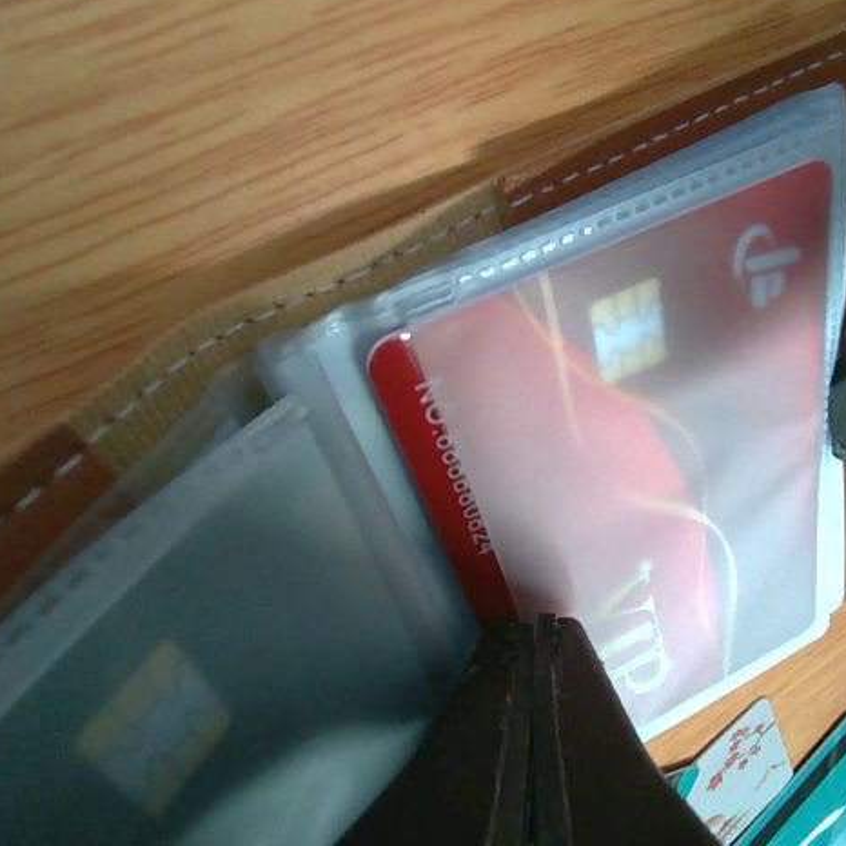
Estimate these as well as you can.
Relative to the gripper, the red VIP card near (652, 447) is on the right.
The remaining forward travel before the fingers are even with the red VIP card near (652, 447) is 5mm.
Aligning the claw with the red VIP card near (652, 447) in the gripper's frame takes 14mm right and 30mm up.
